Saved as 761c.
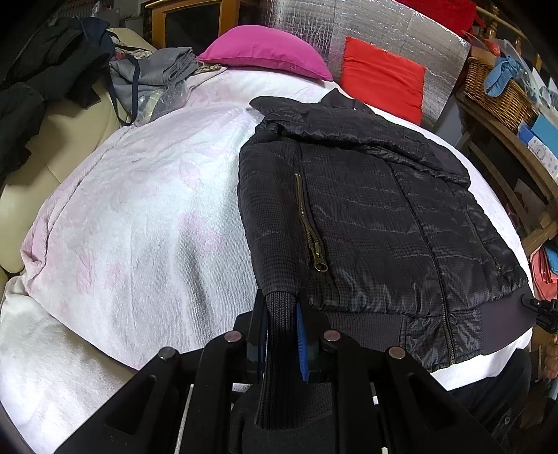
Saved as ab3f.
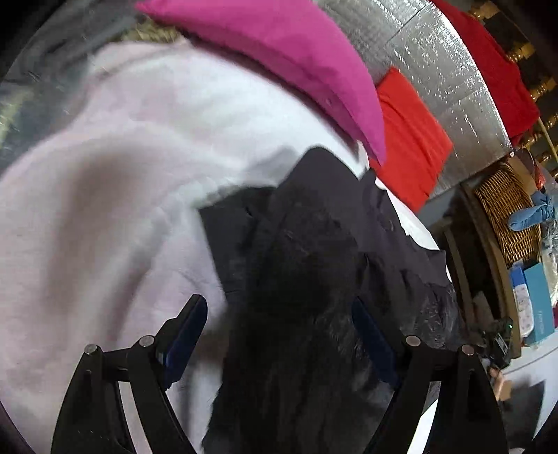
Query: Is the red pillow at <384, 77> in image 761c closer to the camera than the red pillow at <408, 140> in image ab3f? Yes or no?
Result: No
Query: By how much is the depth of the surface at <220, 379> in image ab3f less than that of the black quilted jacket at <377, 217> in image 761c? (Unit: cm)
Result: 12.4 cm
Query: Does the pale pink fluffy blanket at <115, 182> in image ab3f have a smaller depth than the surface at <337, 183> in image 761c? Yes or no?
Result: Yes
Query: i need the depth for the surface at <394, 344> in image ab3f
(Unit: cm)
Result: Around 6.7 cm
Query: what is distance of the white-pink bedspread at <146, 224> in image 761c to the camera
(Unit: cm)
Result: Around 23.2 cm
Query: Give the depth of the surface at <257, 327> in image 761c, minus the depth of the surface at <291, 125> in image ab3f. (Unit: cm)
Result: -16.9 cm
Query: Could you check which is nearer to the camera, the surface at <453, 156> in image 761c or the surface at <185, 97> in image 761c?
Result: The surface at <453, 156> in image 761c
